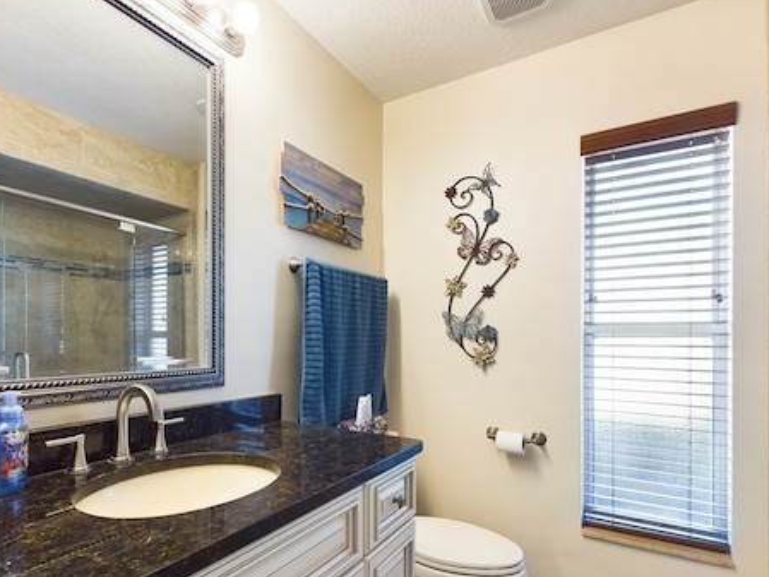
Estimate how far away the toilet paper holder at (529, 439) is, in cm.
181.2
